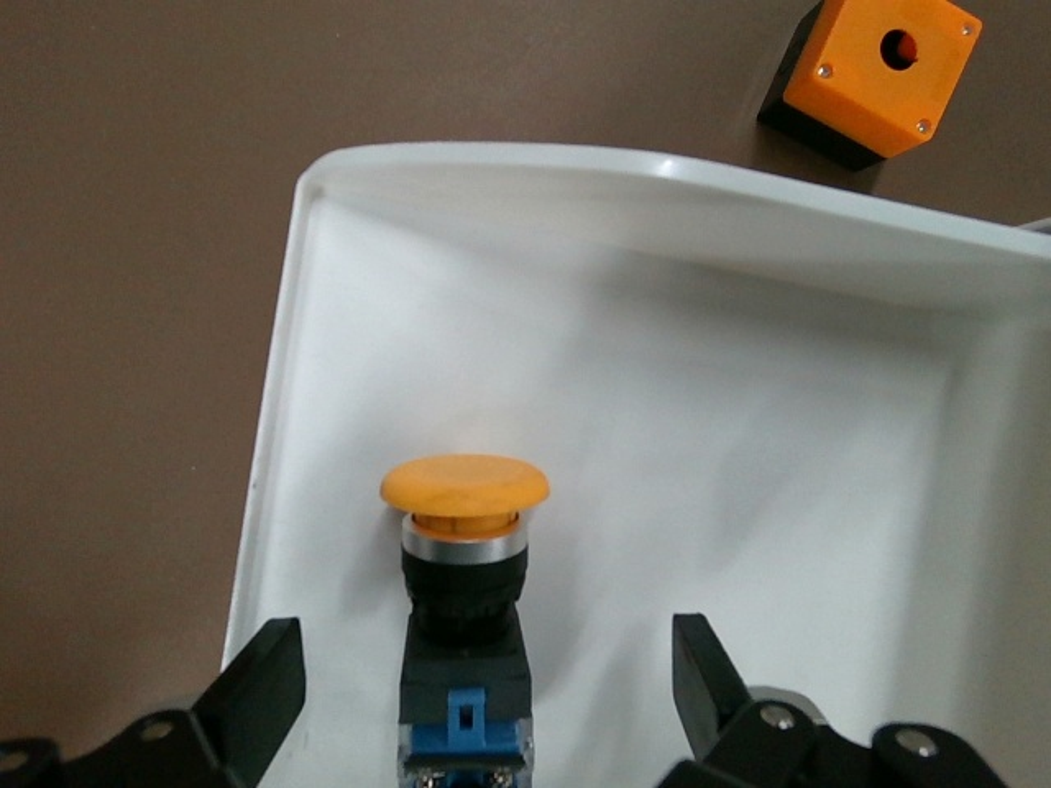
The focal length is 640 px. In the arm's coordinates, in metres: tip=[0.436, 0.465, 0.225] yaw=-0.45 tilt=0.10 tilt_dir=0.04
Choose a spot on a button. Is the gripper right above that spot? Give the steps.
Button: pixel (465, 616)
Going straight down, the gripper lands at: (487, 627)
Error right in the image ≈ -0.005 m
Error up in the image ≈ 0.012 m
Image right, in the arm's axes = (cos(yaw), sin(yaw)) = (cos(-0.45), sin(-0.45)) = (0.900, -0.435)
Image up, in the arm's axes = (-sin(yaw), cos(yaw)) = (0.435, 0.900)
Move = error right * image right + error up * image up = -0.005 * (0.900, -0.435) + 0.012 * (0.435, 0.900) = (0.001, 0.013) m
Target = tip + move = (0.436, 0.465) + (0.001, 0.013) = (0.437, 0.478) m
Distance to move = sqrt(0.001^2 + 0.013^2) = 0.013 m
Lined up (within 0.02 m)? 0.013 < 0.02, so yes
